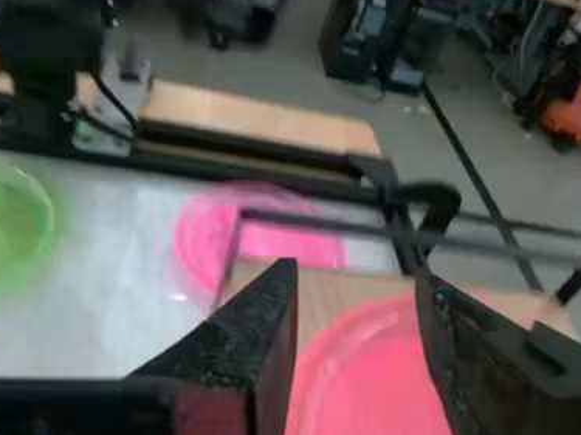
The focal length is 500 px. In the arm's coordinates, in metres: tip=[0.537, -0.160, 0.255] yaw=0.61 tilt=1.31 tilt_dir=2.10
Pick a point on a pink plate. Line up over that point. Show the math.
Pink plate: pixel (369, 383)
Going straight down, the gripper lands: below the image
Error right in the image ≈ 0.049 m
Error up in the image ≈ 0.046 m
Image right, in the arm's axes = (cos(yaw), sin(yaw)) = (cos(0.61), sin(0.61)) = (0.820, 0.573)
Image up, in the arm's axes = (-sin(yaw), cos(yaw)) = (-0.573, 0.820)
Move = error right × image right + error up × image up = 0.049 × (0.820, 0.573) + 0.046 × (-0.573, 0.820) = (0.014, 0.066) m
New position = tip + move = (0.537, -0.160) + (0.014, 0.066) = (0.551, -0.094) m
Distance to move = √(0.014² + 0.066²) = 0.067 m
Lined up before the move (within 0.02 m)? 0.067 ≥ 0.02, so no
